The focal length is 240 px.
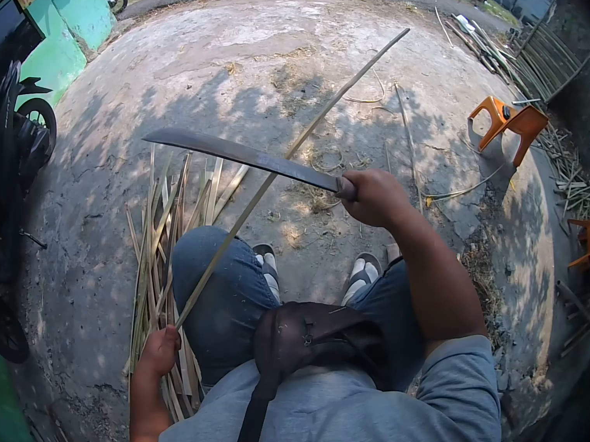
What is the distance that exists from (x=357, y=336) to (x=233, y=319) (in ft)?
0.654

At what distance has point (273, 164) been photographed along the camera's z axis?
32.0 cm

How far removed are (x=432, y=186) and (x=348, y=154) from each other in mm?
388

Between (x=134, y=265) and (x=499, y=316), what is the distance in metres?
1.553

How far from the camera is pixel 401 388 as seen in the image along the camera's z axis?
0.319m

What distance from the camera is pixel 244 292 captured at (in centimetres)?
37.9

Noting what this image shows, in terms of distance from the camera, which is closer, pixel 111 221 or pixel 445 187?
pixel 111 221

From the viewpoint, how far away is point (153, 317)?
2.060ft

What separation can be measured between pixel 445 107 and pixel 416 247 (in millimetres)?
1196

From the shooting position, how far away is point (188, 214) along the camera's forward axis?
79.6 cm

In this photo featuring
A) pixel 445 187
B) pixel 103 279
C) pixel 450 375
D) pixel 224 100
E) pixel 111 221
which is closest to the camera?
pixel 450 375

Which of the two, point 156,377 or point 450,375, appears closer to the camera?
point 450,375

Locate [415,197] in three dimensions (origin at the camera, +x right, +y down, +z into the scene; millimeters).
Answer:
(484, -96, 871)

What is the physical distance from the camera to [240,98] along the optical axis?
99.7cm

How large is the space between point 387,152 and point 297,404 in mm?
928

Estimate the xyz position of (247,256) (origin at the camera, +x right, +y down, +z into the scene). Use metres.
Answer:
(-0.083, 0.063, 0.414)

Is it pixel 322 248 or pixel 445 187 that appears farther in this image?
pixel 445 187

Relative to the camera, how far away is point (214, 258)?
340mm

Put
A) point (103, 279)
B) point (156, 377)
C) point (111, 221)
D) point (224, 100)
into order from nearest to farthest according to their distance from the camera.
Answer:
point (156, 377), point (103, 279), point (111, 221), point (224, 100)

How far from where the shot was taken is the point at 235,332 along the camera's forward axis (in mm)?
359

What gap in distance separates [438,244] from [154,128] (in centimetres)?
115.7

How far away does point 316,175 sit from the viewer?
1.142ft

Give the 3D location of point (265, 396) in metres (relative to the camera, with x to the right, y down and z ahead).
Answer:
(-0.030, 0.191, 0.206)
